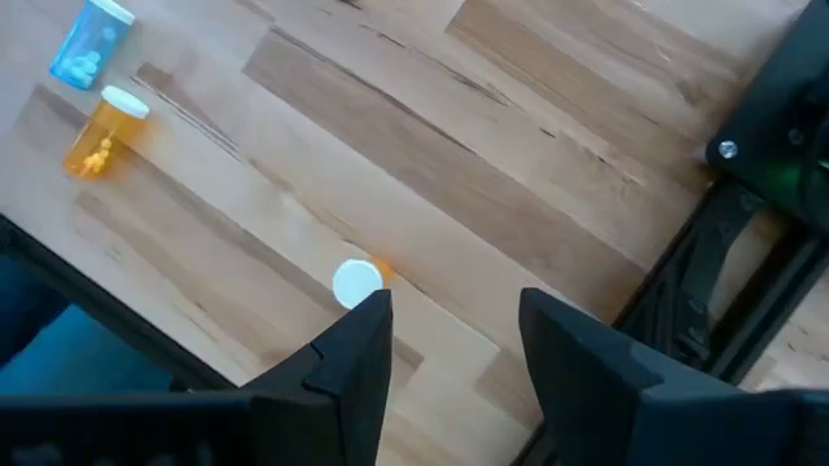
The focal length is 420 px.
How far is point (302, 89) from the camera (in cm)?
28.7
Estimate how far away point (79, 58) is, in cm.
28.4
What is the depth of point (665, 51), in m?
0.275
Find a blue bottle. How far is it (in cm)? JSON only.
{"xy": [105, 20], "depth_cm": 27.7}
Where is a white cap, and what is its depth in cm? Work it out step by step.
Position in the image: (358, 277)
Edge pixels: (335, 294), (375, 266)
Size in pixels = √((375 − 335)² + (294 − 266)²) = 49 px
Real size ≈ 2.7 cm
Depth = focal length × real size / size in pixels = 420 × 2.7 / 49 = 23.1 cm
